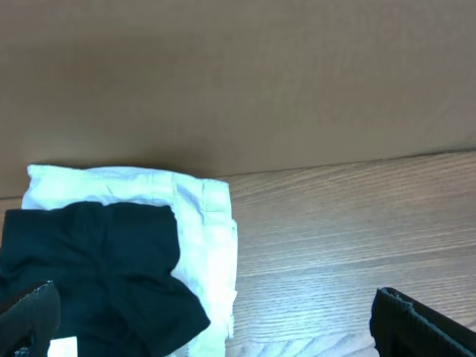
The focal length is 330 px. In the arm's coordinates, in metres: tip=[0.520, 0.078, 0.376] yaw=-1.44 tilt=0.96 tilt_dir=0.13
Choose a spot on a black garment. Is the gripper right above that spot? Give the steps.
Black garment: at (93, 273)
Spot straight below the gripper: (213, 348)
Gap right in the image ≈ -0.134 m
Gap up in the image ≈ 0.071 m
Image right, in the arm's axes = (cos(yaw), sin(yaw)) = (cos(-1.44), sin(-1.44)) = (0.130, -0.991)
Image up, in the arm's axes = (-sin(yaw), cos(yaw)) = (0.991, 0.130)
Move = gap right × image right + gap up × image up = -0.134 × (0.130, -0.991) + 0.071 × (0.991, 0.130) = (0.053, 0.142) m
New position = tip + move = (0.520, 0.078) + (0.053, 0.142) = (0.573, 0.220) m
Length of the move = √(0.053² + 0.142²) = 0.152 m
Lined up (within 0.02 m)? 0.152 ≥ 0.02, so no
